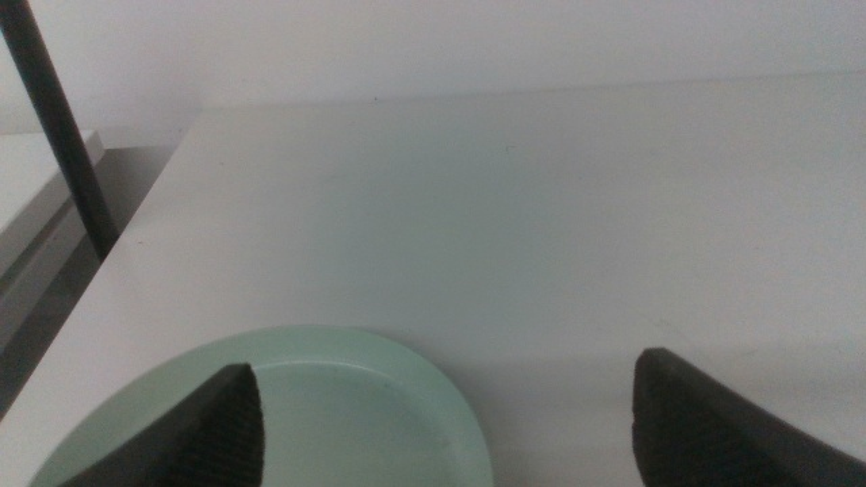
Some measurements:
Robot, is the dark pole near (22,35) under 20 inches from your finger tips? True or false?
True.
